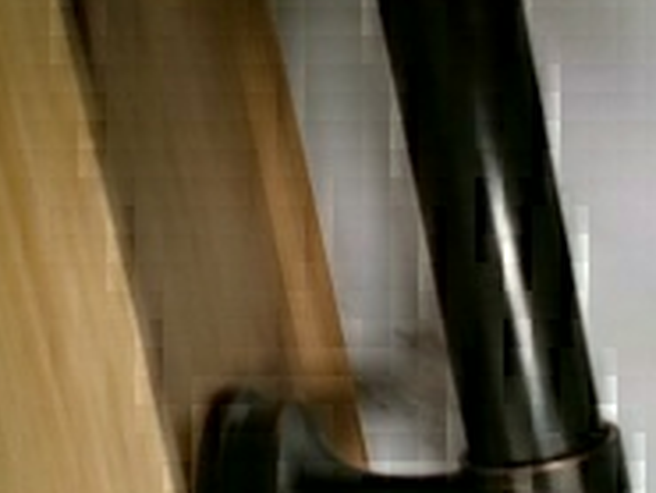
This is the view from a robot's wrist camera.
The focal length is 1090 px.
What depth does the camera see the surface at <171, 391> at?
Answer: Its depth is about 14.6 centimetres.
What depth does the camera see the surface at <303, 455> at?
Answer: Its depth is about 17.2 centimetres.
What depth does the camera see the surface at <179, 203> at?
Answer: Its depth is about 16.3 centimetres.
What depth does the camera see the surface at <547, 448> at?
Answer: Its depth is about 15.7 centimetres.
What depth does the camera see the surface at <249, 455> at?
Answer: Its depth is about 16.1 centimetres.
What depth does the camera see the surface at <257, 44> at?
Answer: Its depth is about 23.1 centimetres.
